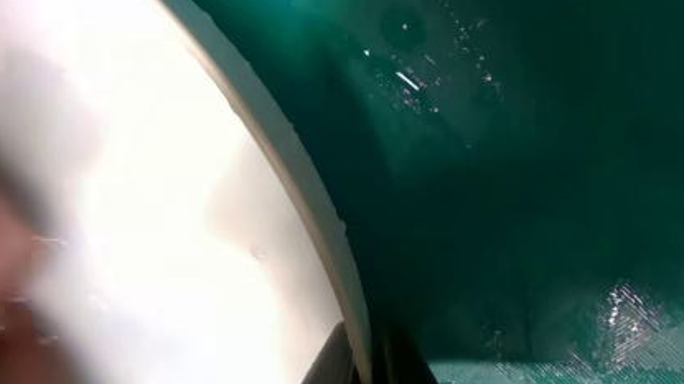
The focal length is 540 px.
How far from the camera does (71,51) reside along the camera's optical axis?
0.096 metres

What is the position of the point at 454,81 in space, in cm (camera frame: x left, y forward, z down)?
(-1.8, 8.2, -1.7)

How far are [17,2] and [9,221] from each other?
0.159 feet

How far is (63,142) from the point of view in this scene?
106mm

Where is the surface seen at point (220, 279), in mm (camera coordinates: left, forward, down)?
(23, 106, 17)

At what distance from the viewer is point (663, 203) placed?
0.078 metres

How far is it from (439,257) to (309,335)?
30 millimetres

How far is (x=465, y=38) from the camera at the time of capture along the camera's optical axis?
0.078 m

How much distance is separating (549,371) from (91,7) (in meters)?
0.102

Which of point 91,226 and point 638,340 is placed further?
point 91,226

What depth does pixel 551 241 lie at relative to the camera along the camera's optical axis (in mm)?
86

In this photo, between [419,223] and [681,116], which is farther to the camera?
[419,223]

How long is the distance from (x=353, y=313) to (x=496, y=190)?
31 mm

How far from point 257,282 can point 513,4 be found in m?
0.066

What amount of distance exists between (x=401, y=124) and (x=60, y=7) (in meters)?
0.063

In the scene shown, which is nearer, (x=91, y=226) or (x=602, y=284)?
(x=602, y=284)

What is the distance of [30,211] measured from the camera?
0.118m

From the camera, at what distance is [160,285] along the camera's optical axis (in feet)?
0.368

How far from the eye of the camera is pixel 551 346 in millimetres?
94

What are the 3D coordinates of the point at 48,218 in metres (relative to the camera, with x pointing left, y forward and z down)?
(0.062, 0.117, 0.005)

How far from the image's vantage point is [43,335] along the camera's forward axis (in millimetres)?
132
